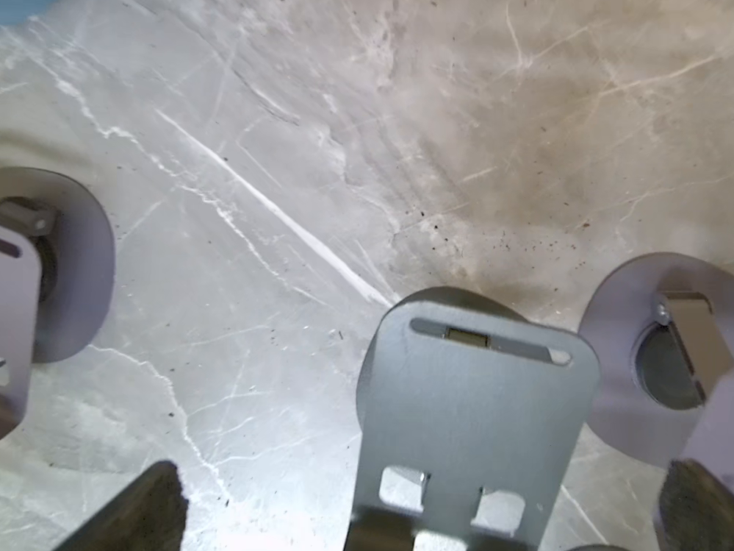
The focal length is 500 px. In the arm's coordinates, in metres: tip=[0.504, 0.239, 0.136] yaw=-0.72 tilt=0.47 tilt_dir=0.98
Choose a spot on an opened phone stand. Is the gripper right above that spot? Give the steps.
Opened phone stand: pixel (472, 421)
Going straight down, the gripper lands at: (426, 407)
Offset right in the image ≈ 0.013 m
Offset up in the image ≈ -0.004 m
Image right, in the arm's axes = (cos(yaw), sin(yaw)) = (cos(-0.72), sin(-0.72)) = (0.752, -0.659)
Image up, in the arm's axes = (-sin(yaw), cos(yaw)) = (0.659, 0.752)
Move = offset right × image right + offset up × image up = 0.013 × (0.752, -0.659) + (-0.004) × (0.659, 0.752) = (0.007, -0.012) m
New position = tip + move = (0.504, 0.239) + (0.007, -0.012) = (0.511, 0.227) m
Length of the move = √(0.007² + (-0.012)²) = 0.014 m
Lined up (within 0.02 m)? 0.014 < 0.02, so yes
